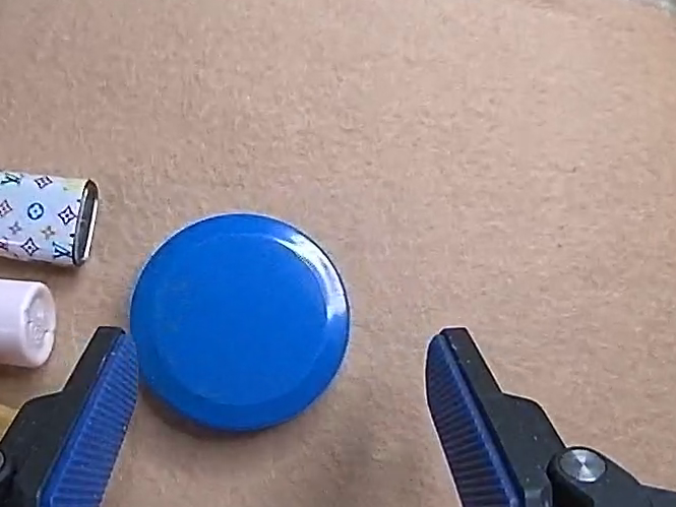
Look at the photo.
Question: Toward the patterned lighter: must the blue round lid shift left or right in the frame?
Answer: Left.

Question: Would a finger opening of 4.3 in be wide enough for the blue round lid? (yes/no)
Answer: Yes.

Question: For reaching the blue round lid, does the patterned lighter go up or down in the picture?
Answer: Down.

